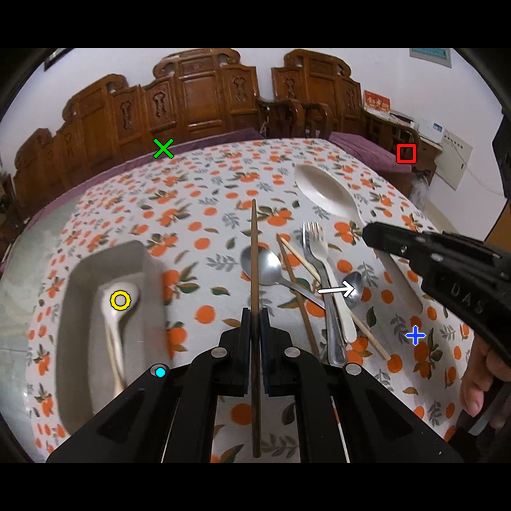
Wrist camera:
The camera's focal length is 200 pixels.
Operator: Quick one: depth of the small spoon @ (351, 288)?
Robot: ~19.2 cm
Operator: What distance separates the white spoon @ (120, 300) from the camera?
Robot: ~17.6 cm
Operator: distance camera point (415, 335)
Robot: ~16.1 cm
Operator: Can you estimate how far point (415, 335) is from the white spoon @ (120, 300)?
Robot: ~33.7 cm
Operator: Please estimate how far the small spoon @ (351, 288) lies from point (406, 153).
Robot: ~123.9 cm
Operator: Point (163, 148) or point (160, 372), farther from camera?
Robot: point (163, 148)
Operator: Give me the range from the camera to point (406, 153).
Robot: ~79.0 cm
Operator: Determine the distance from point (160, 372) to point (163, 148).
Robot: ~125.1 cm
